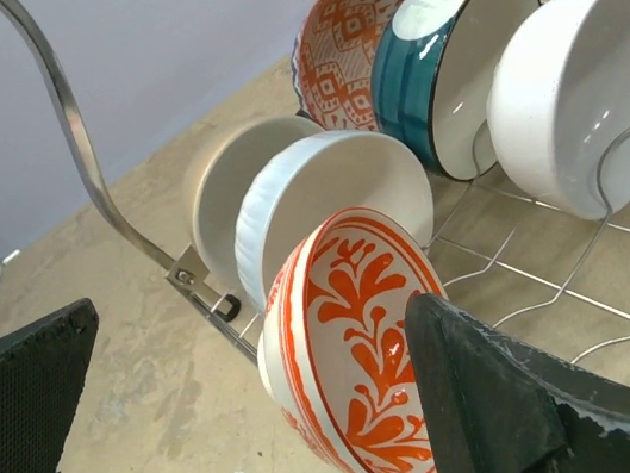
> How far do the fingertips need to slide left or right to match up with the red-and-white bowl seen at (332, 358), in centimetres? Tell me briefly.
Best guess: 2.8cm right.
> How far do the fingertips need to slide left or right to match up with the plain white bowl seen at (343, 169), in centimetres? Tell me briefly.
Best guess: 3.7cm right.
> How far do the fingertips need to slide left or right to match up with the teal dish seen at (455, 23), in centimetres? Tell me briefly.
Best guess: 9.2cm right.
> If we only count the gripper's forward direction, how far is the teal dish seen at (455, 23) from the fingertips, in centimetres? Tell me briefly.
16.1cm or so.
> From the camera, how far is the red-and-white bowl seen at (332, 358), in centimetres? Tell me briefly.
22.3cm or so.
